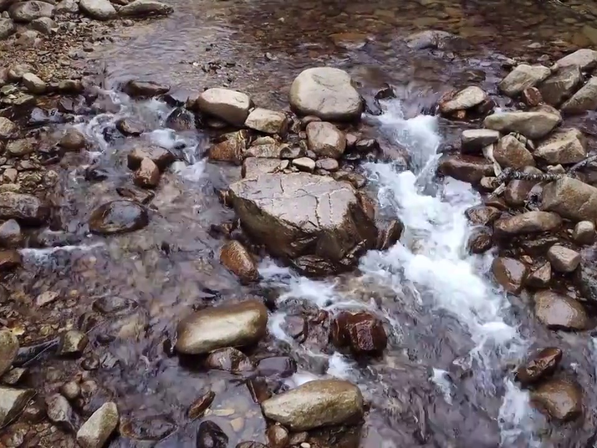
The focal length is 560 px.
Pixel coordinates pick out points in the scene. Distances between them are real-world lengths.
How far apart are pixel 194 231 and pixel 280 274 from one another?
0.99 meters

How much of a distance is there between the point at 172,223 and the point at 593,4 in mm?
7826

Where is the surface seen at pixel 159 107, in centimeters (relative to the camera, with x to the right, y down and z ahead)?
(-167, -140, 687)

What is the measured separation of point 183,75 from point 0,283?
3.70 m

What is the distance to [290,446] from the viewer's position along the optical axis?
12.1 ft

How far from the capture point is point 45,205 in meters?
5.43

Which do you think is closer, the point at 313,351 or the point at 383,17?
the point at 313,351

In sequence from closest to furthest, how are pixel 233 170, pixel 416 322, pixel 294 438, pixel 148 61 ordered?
pixel 294 438
pixel 416 322
pixel 233 170
pixel 148 61

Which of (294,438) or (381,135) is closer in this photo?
(294,438)

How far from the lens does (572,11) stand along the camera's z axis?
345 inches

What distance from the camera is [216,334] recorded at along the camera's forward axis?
4.21 meters

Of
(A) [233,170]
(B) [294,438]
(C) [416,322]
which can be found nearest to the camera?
(B) [294,438]

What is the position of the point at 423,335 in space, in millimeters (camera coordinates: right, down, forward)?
(1023, 911, 4534)

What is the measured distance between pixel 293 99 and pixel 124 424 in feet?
13.5

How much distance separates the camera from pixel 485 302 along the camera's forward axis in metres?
4.78

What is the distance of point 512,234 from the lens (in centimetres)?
510

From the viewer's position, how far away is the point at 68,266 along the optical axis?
4985 mm

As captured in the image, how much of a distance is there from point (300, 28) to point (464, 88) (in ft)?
9.55

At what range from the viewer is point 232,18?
884 centimetres

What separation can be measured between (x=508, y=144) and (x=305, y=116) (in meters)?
2.28

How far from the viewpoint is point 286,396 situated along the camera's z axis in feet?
12.6

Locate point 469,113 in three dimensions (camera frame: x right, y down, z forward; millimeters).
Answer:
(2060, -1328, 6649)

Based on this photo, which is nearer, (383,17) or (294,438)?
(294,438)
